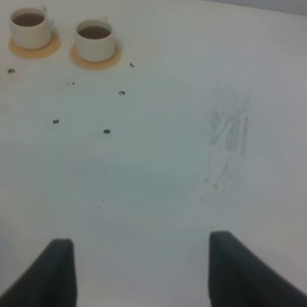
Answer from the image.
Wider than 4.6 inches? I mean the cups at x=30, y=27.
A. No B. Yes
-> A
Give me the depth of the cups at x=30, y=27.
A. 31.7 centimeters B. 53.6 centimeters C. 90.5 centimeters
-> B
